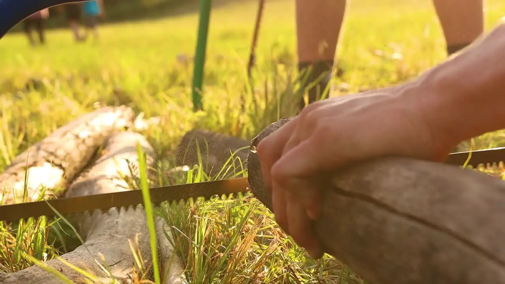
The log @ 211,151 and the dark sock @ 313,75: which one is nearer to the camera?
log
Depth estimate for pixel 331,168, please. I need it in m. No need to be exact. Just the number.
0.8
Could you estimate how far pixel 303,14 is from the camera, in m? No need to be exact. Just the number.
1.5
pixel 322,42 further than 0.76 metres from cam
Yes.
